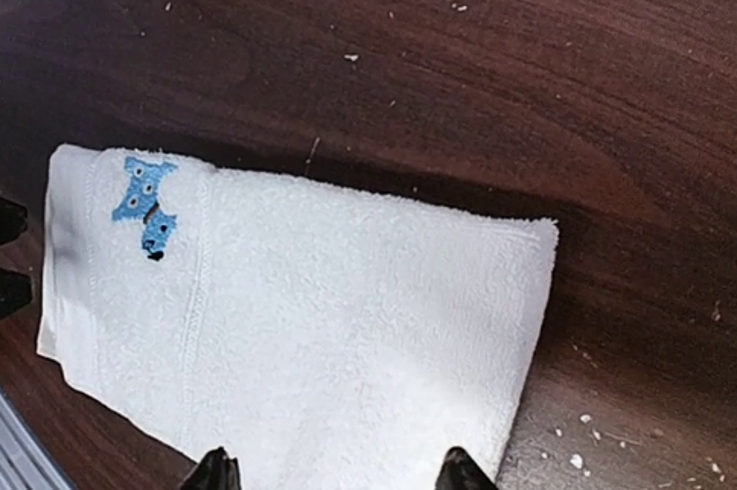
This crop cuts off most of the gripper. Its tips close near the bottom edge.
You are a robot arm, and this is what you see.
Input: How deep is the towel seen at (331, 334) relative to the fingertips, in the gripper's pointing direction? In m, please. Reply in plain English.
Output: To be level with the towel seen at (331, 334), the gripper must still advance 0.077 meters.
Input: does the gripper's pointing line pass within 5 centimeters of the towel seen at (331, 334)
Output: Yep
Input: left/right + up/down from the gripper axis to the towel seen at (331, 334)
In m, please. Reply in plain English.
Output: The sideways and vertical offset from the gripper's axis to the towel seen at (331, 334) is 0.001 meters to the left and 0.025 meters down.
